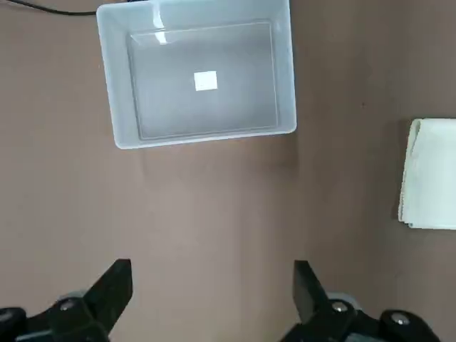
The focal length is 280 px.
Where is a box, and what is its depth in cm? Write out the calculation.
Location: (199, 139)
Endpoints: (105, 78), (292, 59)
Apparent size = √((292 - 105)² + (78 - 59)²) = 188 px
Actual size ≈ 32.2 cm
Distance from the camera = focal length × actual size / apparent size = 280 × 32.2 / 188 = 48.0 cm
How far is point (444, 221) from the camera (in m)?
0.595
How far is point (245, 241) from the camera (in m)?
0.618
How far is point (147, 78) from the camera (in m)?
0.569
